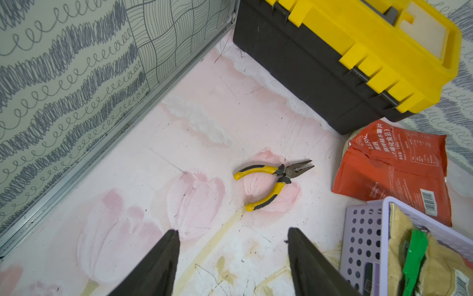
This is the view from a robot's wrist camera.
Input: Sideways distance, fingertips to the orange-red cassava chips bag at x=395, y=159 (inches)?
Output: Right: 14.1 inches.
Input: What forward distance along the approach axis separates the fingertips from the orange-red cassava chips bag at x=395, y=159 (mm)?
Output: 248 millimeters.
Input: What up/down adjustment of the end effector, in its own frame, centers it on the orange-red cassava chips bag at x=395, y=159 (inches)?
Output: Down: 4.2 inches.
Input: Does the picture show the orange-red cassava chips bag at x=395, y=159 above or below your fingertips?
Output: Above.
